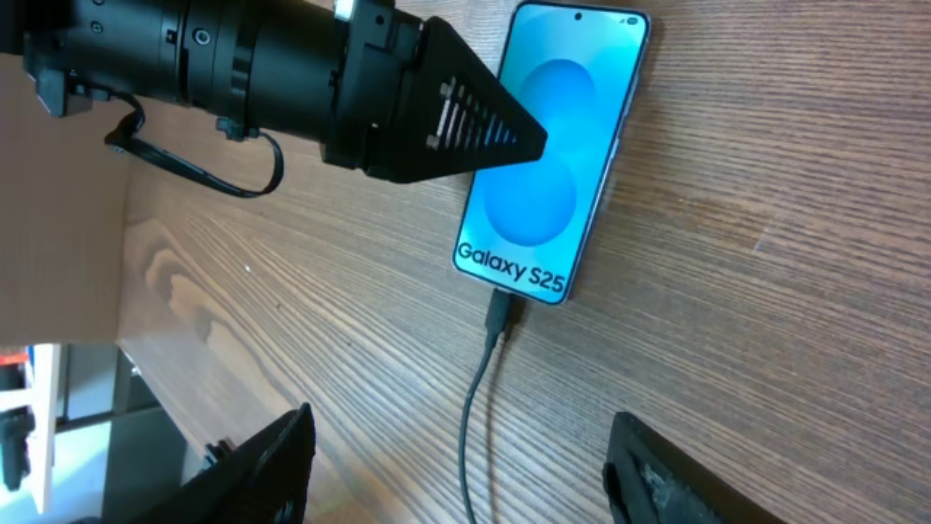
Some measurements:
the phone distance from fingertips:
20.4 centimeters.
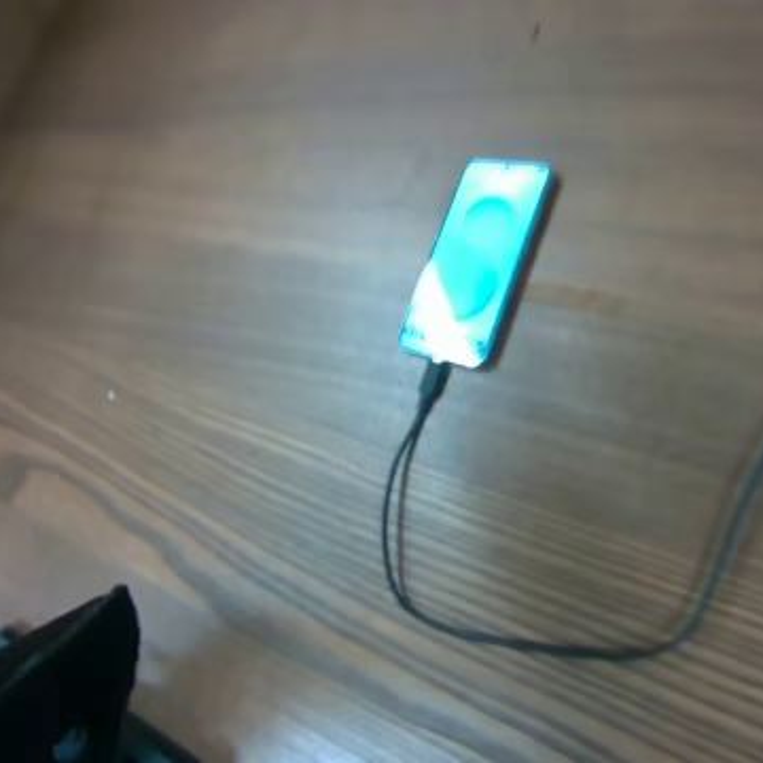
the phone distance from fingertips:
39.5 centimeters.
